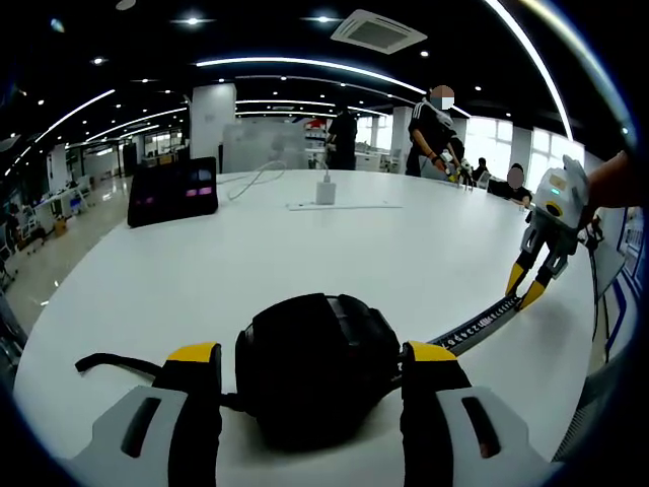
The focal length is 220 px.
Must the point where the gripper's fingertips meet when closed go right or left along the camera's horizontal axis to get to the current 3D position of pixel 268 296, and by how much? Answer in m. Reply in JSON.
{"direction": "left", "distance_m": 0.056}

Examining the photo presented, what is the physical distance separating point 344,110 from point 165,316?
3.038 meters

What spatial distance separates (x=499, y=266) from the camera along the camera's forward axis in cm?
29.2

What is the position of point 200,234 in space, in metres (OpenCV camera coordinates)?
(-0.207, -0.022, 0.336)

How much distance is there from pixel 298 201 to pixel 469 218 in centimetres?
51.8

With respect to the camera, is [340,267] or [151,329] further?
[340,267]

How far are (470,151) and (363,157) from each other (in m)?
3.731

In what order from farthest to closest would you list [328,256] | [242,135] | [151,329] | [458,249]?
[242,135] > [458,249] > [328,256] > [151,329]

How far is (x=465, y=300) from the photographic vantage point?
21.7 cm

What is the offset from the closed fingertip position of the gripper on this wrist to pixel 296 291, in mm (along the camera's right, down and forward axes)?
(-27, -11, 111)

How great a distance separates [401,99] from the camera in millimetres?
4544

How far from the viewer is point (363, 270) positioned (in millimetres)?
272

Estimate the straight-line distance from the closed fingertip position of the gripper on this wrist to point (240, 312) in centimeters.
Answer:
10.9

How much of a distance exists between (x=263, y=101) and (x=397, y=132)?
3998 mm

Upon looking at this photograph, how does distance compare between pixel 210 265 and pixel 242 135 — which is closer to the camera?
pixel 210 265

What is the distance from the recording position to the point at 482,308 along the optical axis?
201 millimetres

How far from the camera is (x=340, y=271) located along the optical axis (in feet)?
0.874

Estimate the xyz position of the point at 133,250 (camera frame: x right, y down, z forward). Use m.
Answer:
(-0.323, 0.005, 0.272)

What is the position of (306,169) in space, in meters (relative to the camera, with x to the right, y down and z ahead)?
(-0.061, -0.398, 1.057)

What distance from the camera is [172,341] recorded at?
145 mm

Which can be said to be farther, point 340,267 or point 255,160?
point 255,160

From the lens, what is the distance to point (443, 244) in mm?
363

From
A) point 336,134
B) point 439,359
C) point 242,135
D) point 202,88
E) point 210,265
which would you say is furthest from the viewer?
point 202,88

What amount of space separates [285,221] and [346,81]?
5.176 metres

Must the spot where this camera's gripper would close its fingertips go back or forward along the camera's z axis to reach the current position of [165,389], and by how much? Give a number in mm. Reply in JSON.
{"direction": "back", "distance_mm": 62}

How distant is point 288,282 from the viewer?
0.785 feet

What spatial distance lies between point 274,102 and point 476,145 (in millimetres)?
5938
